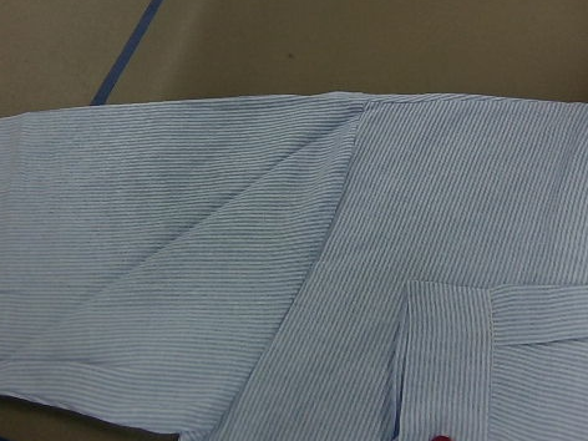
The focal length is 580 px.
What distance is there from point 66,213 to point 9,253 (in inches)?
1.61

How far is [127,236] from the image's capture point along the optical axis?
0.359 m

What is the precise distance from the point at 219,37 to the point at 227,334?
0.704 feet

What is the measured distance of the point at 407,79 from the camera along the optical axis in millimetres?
372

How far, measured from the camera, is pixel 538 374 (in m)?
0.285

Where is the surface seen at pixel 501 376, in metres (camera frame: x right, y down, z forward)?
(0.104, 0.078, 0.286)

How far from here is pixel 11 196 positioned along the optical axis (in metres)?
0.385

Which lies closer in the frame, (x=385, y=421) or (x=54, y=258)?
(x=385, y=421)

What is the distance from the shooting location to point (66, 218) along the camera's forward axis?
1.222 feet

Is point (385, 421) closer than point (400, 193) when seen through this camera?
Yes

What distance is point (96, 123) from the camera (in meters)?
0.396

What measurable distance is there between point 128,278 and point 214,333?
6.5cm

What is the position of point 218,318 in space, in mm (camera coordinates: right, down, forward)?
(-42, 54, 328)

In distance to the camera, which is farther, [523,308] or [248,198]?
[248,198]

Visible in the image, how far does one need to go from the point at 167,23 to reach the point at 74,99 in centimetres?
8.7

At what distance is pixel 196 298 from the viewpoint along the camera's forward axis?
13.22 inches

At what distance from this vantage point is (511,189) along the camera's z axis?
327 millimetres

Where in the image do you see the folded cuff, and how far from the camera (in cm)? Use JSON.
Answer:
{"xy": [441, 391], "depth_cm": 28.8}
